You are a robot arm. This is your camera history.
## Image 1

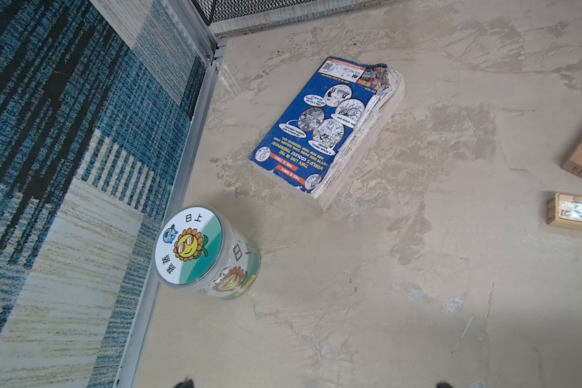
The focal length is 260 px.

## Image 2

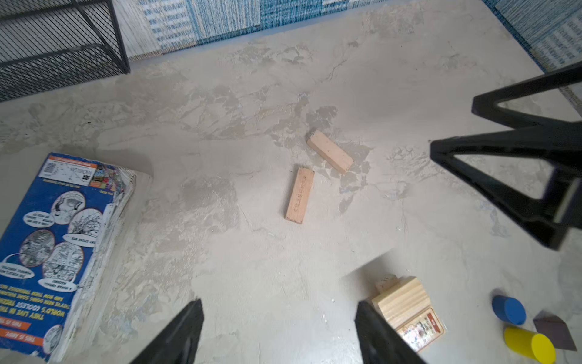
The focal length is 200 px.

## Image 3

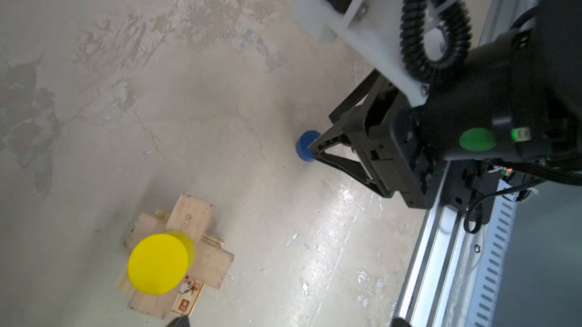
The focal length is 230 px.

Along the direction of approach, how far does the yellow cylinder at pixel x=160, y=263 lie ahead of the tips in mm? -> About 31 mm.
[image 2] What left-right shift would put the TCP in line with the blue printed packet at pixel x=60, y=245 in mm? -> Should be 250 mm to the left.
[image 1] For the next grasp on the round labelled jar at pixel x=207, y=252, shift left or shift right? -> Left, as far as I can tell.
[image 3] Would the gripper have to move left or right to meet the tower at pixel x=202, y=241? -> Left!
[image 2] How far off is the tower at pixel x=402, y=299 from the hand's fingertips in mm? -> 219 mm away.
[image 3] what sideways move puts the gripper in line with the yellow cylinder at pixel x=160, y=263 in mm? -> That's 68 mm to the left.
